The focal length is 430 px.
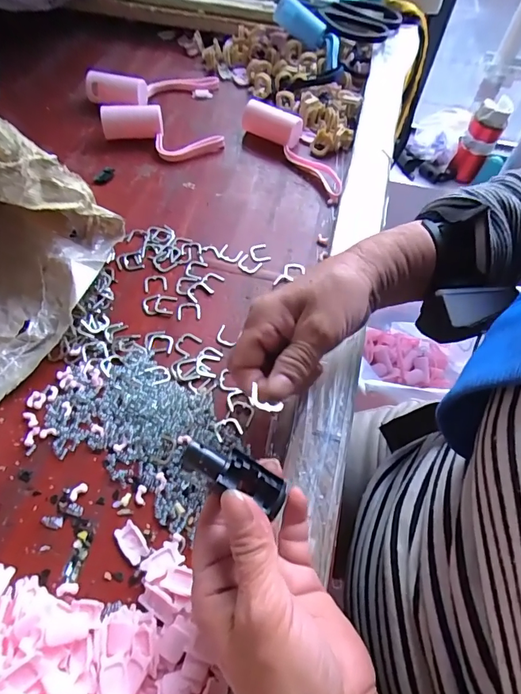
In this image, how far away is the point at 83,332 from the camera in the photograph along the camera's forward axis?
0.345 metres

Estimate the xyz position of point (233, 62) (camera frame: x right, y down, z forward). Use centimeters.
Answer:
(-3.4, -36.5, 55.2)

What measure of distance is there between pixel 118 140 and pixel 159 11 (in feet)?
0.784

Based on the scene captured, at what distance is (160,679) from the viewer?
0.233 m

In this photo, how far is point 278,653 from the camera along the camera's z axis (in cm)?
16.7

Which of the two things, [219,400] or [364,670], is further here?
[219,400]

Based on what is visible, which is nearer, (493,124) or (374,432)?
(374,432)

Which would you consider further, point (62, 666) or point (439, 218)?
point (439, 218)

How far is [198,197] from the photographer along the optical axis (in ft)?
1.441

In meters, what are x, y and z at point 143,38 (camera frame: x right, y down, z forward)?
(-0.160, -0.421, 0.588)

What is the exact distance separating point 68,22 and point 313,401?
60.8 cm

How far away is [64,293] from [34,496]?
154mm

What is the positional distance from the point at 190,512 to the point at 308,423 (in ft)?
0.324

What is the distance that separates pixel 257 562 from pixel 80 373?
0.211 metres

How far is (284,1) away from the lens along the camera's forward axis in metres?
0.525

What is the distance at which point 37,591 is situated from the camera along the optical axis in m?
0.254

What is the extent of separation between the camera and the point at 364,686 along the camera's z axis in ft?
0.595

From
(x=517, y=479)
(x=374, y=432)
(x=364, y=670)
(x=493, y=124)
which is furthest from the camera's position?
(x=493, y=124)

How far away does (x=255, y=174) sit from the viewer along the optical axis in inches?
17.83

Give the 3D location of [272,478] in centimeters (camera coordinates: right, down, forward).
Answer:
(0.6, 6.8, 22.1)

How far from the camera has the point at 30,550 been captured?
10.63 inches

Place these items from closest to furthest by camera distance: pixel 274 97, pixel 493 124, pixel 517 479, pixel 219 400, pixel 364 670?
pixel 517 479, pixel 364 670, pixel 219 400, pixel 274 97, pixel 493 124

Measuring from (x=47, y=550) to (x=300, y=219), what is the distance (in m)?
0.346
